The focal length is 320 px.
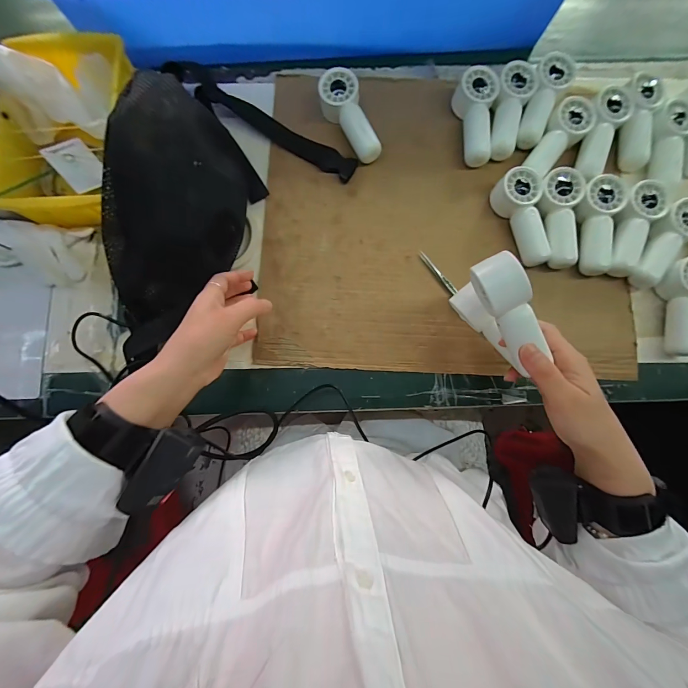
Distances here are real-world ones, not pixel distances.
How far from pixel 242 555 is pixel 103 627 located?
8.2cm

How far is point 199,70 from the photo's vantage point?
0.389m

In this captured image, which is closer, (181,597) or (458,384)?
(181,597)

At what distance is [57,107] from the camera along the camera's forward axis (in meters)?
0.355

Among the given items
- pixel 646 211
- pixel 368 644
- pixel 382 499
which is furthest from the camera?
pixel 646 211

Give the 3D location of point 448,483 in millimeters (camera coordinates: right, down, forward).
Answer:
(88, 118, 268)

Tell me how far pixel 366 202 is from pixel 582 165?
0.857 feet

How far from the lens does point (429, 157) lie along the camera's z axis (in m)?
0.404

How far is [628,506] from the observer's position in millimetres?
257

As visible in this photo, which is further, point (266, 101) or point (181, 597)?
point (266, 101)

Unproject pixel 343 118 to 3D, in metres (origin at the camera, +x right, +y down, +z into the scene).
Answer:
(0.000, -0.272, 0.381)

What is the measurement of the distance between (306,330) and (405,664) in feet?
0.933

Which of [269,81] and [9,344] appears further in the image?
[269,81]

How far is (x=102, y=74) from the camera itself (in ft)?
1.155

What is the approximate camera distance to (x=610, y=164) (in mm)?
405

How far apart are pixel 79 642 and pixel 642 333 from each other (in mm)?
557

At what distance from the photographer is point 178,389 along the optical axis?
0.259 metres

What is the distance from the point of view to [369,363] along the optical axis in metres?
0.367

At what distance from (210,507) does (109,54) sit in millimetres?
484

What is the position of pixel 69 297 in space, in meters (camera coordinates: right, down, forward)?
(-0.324, -0.055, 0.373)

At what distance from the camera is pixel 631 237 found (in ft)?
1.192

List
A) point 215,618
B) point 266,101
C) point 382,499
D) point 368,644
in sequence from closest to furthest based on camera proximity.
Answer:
point 368,644 < point 215,618 < point 382,499 < point 266,101

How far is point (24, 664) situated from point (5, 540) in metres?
0.071
